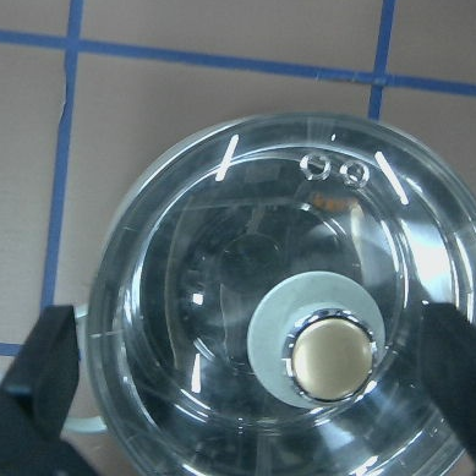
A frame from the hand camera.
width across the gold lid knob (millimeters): 39
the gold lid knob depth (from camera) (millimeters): 262
